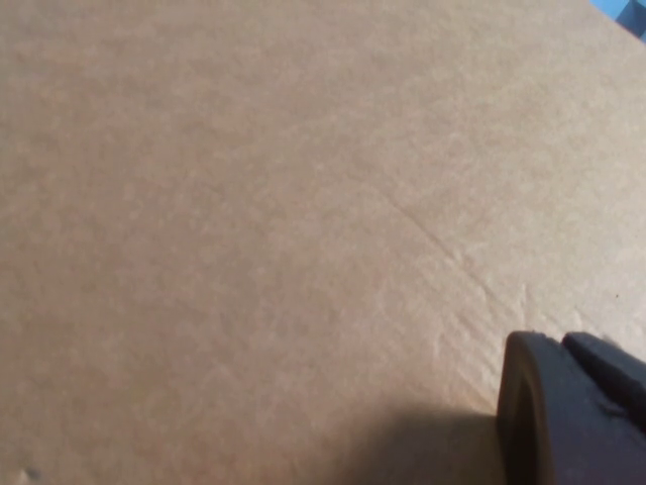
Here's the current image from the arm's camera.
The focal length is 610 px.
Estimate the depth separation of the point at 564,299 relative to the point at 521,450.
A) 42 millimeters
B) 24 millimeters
A) 42 millimeters
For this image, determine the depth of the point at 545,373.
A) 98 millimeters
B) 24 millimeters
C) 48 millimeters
A) 98 millimeters
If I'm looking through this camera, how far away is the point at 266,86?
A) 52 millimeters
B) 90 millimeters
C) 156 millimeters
C) 156 millimeters
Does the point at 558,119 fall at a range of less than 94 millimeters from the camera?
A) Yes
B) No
B) No
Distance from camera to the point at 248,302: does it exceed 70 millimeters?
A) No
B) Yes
B) Yes
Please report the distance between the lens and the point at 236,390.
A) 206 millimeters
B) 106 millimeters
B) 106 millimeters
